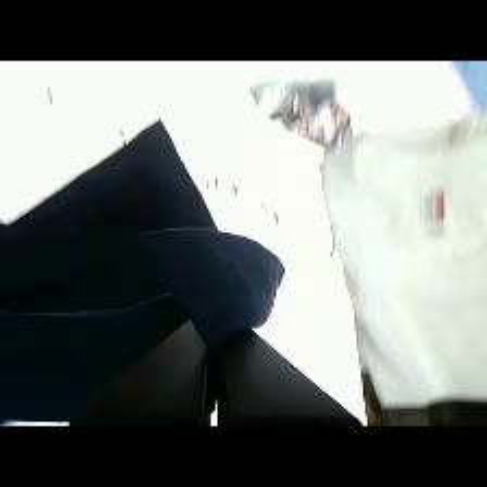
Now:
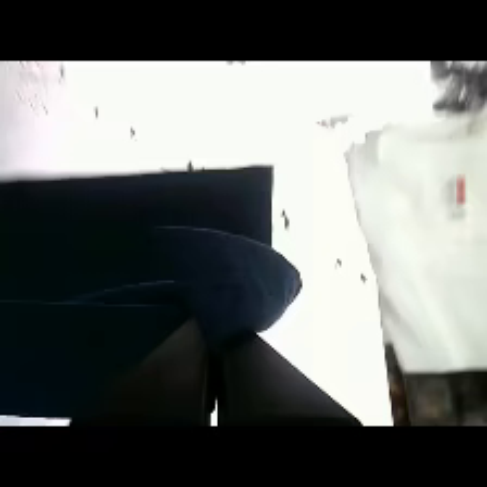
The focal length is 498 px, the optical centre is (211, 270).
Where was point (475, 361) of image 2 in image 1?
[457, 392]
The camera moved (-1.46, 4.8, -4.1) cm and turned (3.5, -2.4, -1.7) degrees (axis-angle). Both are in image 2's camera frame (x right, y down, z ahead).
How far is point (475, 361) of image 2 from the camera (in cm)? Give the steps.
Match in image 1: (457, 392)
Lens distortion: small
Corrected for the turn = (457, 392) rotated by (-3.5, 2.4, 1.7) degrees = (484, 436)
Disparity in y = 436 - 361 = 75 px
Pixels from centre = 436 - 270 = 166 px
Depth = (focal length * move down - pixels from centre * move ahead) / disparity = (498 * 4.8 - 166 * (-4.1)) / 75 = (2390.4 - (-680.6)) / 75 = 3071 / 75 = 40.9 cm
